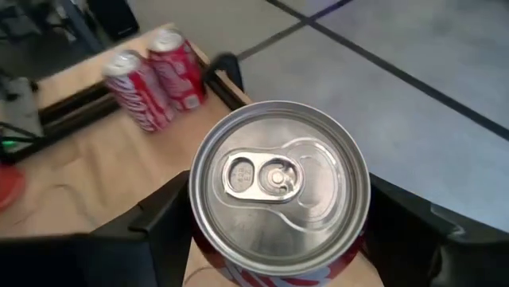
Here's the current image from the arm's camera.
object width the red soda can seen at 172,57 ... 5.9cm
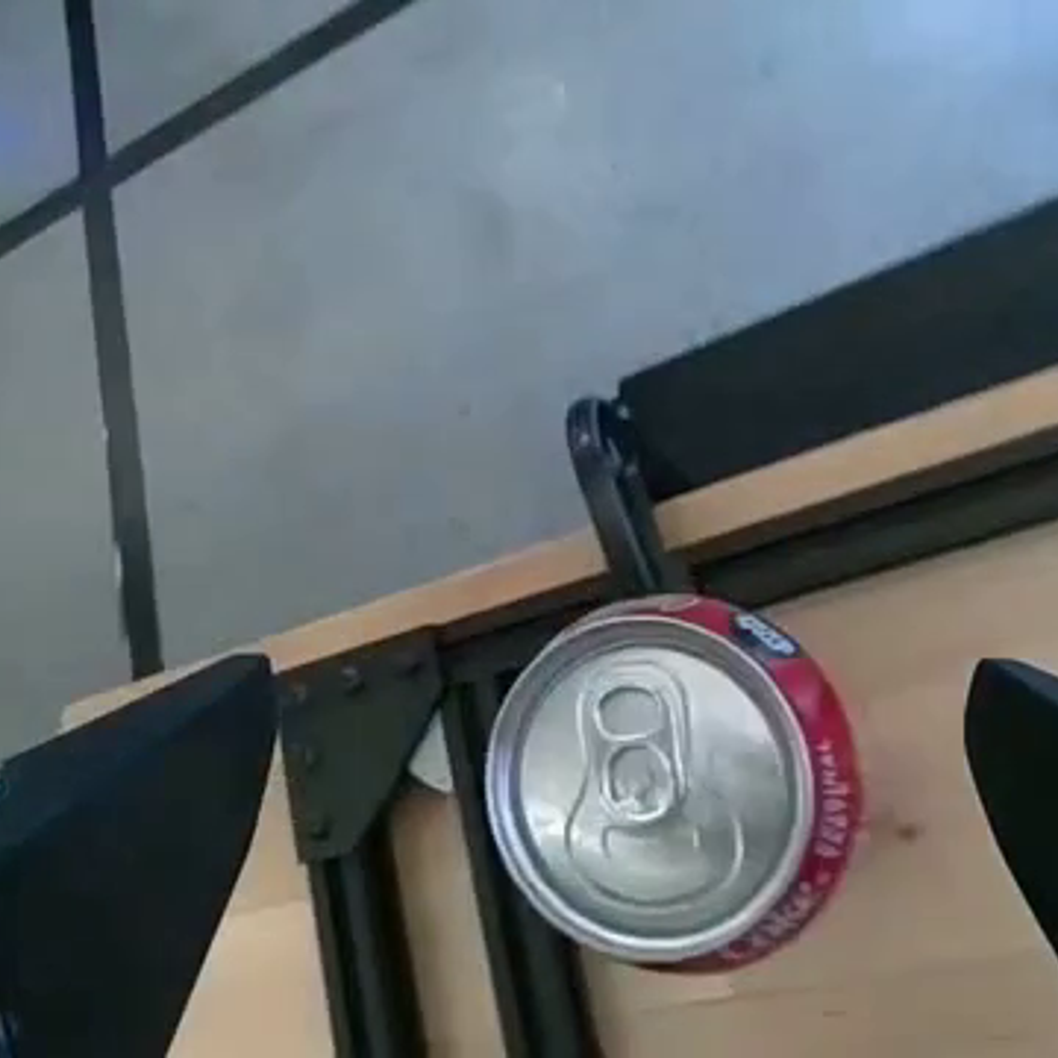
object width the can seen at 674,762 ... 6.0cm
